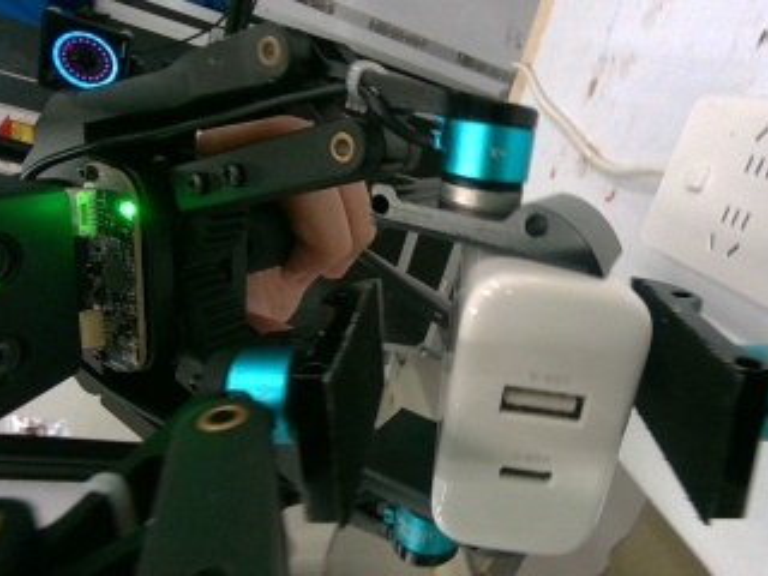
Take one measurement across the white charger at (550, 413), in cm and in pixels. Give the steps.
True size ≈ 2.3 cm
Edge pixels: (445, 392), (622, 428)
Apparent size = sqrt((622 - 445)^2 + (428 - 392)^2) = 181 px
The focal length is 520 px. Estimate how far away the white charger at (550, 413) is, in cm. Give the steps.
Distance from the camera = focal length * true size / apparent size = 520 * 2.3 / 181 = 6.6 cm
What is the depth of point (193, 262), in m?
0.101
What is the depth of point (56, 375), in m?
0.092
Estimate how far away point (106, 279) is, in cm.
9.7
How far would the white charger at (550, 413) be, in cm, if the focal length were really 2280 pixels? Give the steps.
Distance from the camera = focal length * true size / apparent size = 2280 * 2.3 / 181 = 29.0 cm
